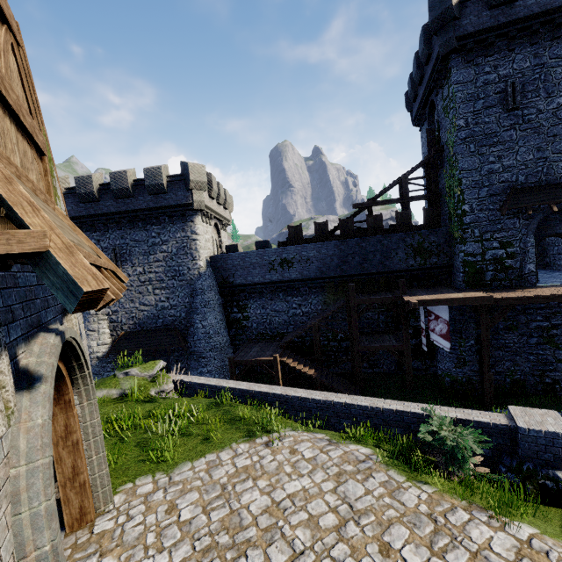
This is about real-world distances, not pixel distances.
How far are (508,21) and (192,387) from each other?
24.5m

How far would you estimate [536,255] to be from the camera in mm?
16719

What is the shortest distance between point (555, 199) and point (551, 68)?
708cm

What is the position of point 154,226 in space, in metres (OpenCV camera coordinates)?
(-9.57, -4.07, 21.20)

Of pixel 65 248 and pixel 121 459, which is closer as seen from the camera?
pixel 65 248

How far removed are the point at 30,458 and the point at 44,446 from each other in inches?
4.9

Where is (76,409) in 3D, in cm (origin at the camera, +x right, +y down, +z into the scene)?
(-389, 245, 535)

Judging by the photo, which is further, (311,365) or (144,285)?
(144,285)

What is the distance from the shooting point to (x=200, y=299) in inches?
837

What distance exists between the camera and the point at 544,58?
15156 millimetres

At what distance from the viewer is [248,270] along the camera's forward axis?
22.3m

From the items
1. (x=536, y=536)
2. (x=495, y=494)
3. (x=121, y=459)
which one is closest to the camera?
(x=536, y=536)

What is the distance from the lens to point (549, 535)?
4449 millimetres

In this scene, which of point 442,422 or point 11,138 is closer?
point 11,138

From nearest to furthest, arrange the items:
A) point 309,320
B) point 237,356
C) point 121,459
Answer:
point 121,459, point 237,356, point 309,320

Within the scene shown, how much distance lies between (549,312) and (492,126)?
36.1ft

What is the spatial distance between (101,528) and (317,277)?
58.4 feet

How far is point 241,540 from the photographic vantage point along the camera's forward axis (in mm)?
4707

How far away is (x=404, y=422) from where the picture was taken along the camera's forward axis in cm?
808

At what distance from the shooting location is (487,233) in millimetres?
16719

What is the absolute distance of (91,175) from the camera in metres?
20.0

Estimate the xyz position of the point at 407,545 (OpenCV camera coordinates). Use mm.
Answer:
(1946, 4089, 4340)

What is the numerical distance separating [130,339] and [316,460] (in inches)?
767
